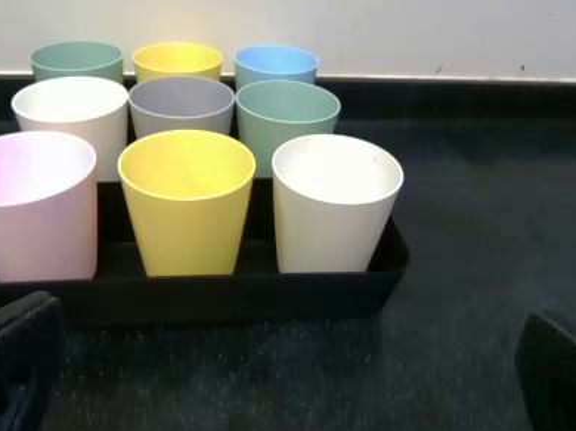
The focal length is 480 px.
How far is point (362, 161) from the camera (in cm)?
29.1
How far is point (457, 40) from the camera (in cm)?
49.6
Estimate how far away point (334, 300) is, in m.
0.284
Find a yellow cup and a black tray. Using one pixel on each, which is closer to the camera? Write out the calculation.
Yellow cup: pixel (185, 167), depth ≈ 30.3 cm
Black tray: pixel (123, 298), depth ≈ 26.1 cm
Comparison: 26.1 < 30.3
Answer: black tray
